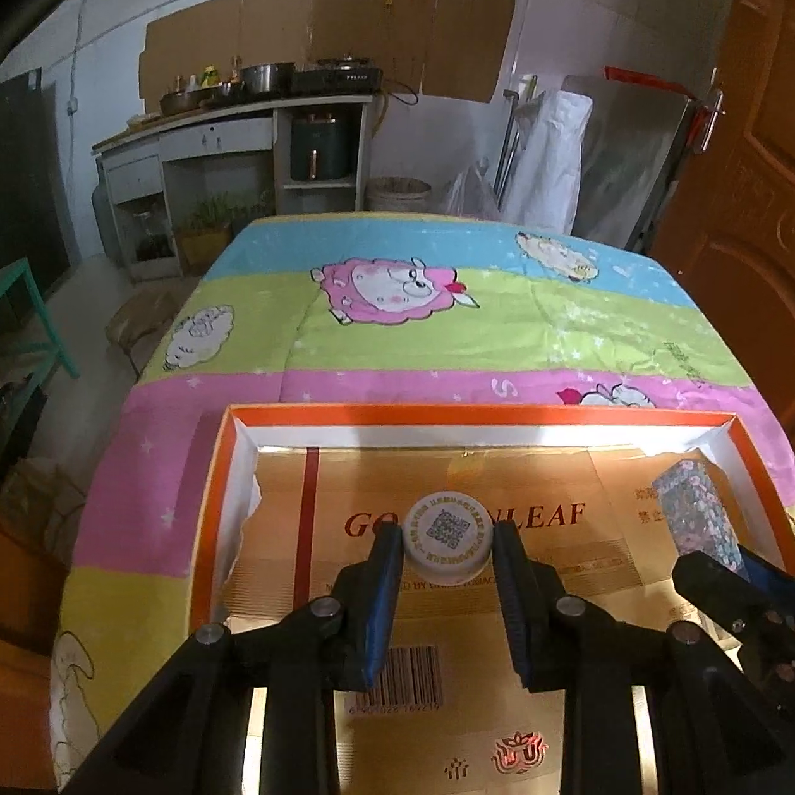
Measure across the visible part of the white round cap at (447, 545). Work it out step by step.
Physical span ~ 3.0 cm
Endpoints: (447, 491), (447, 585)
Apparent span = 585 - 491 = 94 px
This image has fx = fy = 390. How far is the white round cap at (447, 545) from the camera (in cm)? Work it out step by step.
Depth = focal length * physical span / apparent span = 390 * 3.0 / 94 = 12.4 cm
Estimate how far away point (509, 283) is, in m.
0.32
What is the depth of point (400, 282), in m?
0.30
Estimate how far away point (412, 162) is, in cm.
149.4
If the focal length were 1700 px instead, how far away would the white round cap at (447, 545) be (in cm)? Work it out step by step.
Depth = focal length * physical span / apparent span = 1700 * 3.0 / 94 = 54.3 cm
